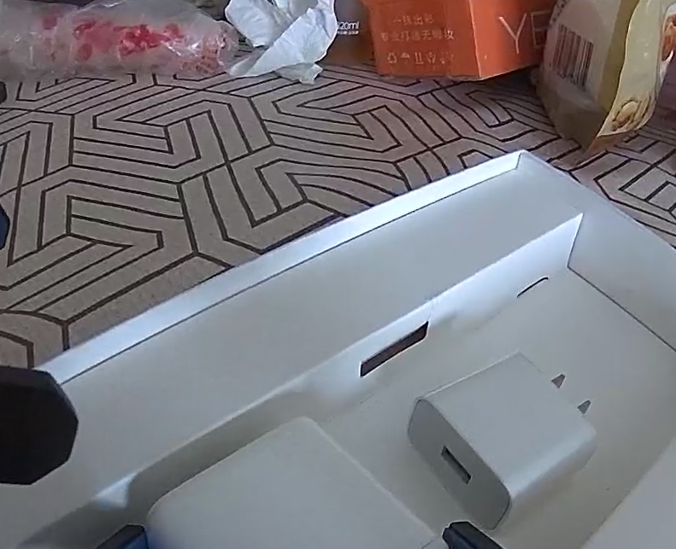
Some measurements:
> Range to pixel [496, 414], in centimetres?
17.2 centimetres
> Point to the open white box, then give the depth in centimetres. It may not be in the frame, in which case answer "missing".
[306, 278], 19.7 centimetres
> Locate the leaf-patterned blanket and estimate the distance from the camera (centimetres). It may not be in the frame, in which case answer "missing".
missing
> How far off is pixel [79, 400] from whoever took this picture, in centimetres?
15.2 centimetres
